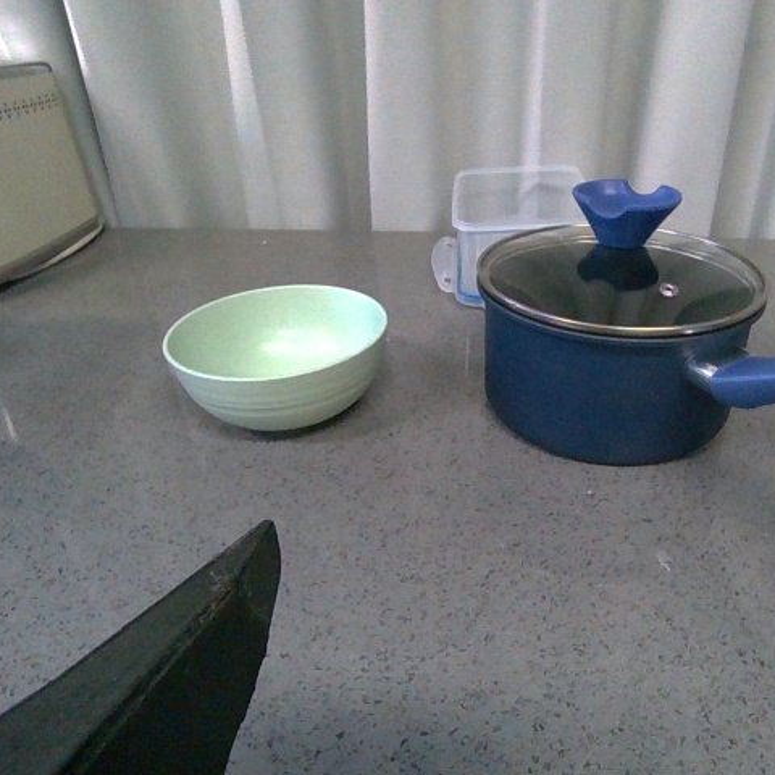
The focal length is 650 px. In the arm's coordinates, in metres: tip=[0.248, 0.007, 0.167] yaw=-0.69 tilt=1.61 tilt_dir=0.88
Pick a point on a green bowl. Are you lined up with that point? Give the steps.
Green bowl: at (276, 357)
Going straight down, the gripper lands: below the image
Gap right in the image: about -0.153 m
Gap up in the image: about 0.335 m
Image right, in the arm's axes = (cos(yaw), sin(yaw)) = (cos(-0.69), sin(-0.69)) = (0.771, -0.637)
Image up, in the arm's axes = (-sin(yaw), cos(yaw)) = (0.637, 0.771)
Move = gap right * image right + gap up * image up = -0.153 * (0.771, -0.637) + 0.335 * (0.637, 0.771) = (0.095, 0.356) m
Target = tip + move = (0.248, 0.007) + (0.095, 0.356) = (0.343, 0.363) m
Length of the move = sqrt(0.095^2 + 0.356^2) = 0.368 m
Lined up (within 0.02 m)? 0.368 >= 0.02, so no
